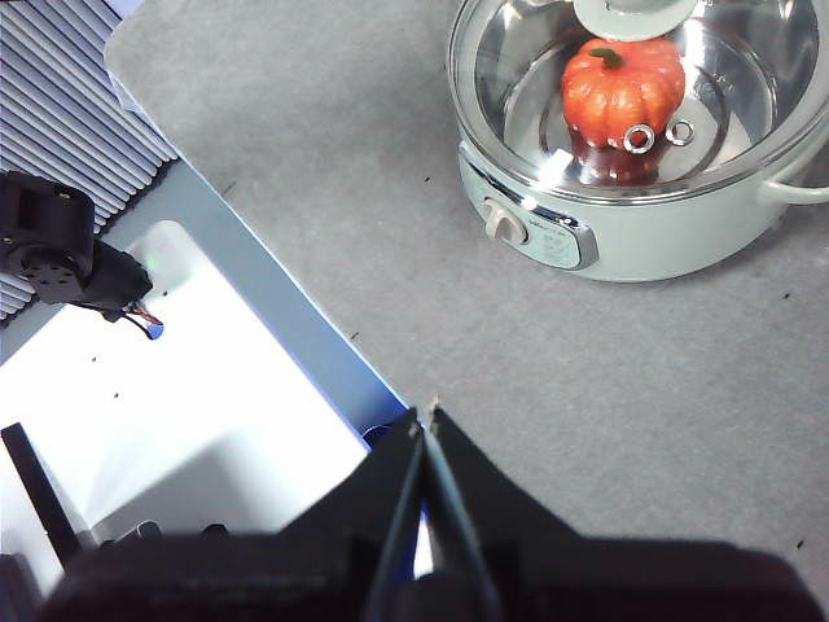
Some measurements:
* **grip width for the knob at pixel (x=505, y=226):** 0.032 m
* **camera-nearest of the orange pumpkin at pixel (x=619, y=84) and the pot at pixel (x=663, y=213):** The pot
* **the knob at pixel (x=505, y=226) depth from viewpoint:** 0.393 m
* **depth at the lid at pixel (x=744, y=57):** 0.421 m
